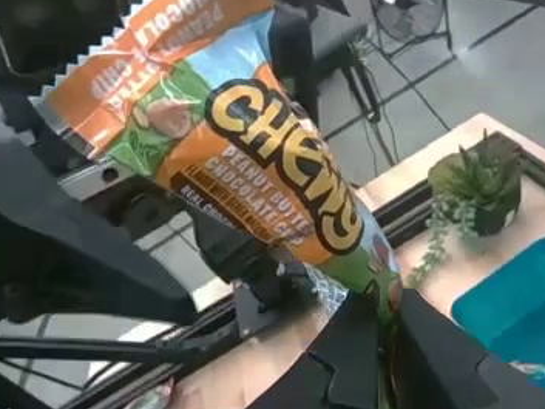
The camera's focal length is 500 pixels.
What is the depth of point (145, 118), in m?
0.080
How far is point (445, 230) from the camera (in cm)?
63.1
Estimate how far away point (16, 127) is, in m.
0.185
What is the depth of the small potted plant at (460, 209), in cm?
58.3
